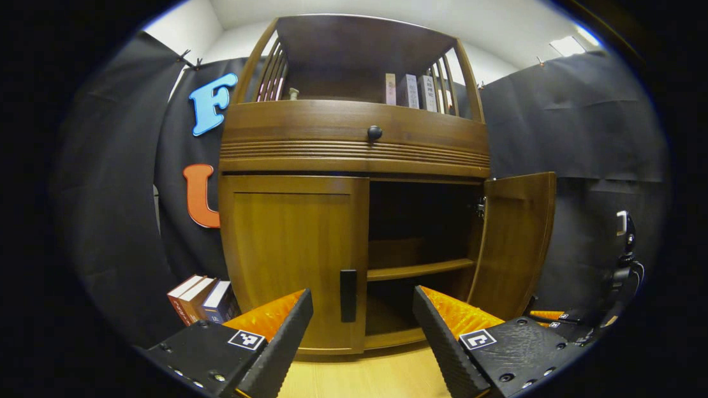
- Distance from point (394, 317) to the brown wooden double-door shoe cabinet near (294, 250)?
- 44.8 centimeters.
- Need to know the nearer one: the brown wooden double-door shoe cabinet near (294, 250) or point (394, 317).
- The brown wooden double-door shoe cabinet near (294, 250).
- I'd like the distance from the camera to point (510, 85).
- 73.5 centimeters.
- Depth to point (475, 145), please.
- 36.9 centimeters.
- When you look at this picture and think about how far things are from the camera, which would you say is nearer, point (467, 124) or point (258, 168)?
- Point (258, 168).
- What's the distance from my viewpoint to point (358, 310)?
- 36.8 centimeters.
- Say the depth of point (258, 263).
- 32.4 centimeters.
